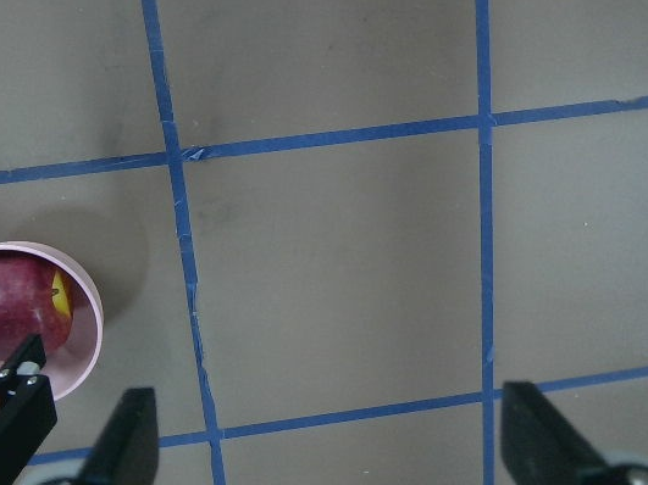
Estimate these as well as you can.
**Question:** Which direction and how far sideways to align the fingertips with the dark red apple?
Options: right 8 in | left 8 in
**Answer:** left 8 in

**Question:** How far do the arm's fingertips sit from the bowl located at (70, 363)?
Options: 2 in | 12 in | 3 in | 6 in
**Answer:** 12 in

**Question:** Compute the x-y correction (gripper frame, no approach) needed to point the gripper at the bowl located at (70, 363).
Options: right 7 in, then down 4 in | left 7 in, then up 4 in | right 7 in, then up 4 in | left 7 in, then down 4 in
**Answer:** left 7 in, then down 4 in

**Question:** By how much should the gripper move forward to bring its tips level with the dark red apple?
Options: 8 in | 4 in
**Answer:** 8 in

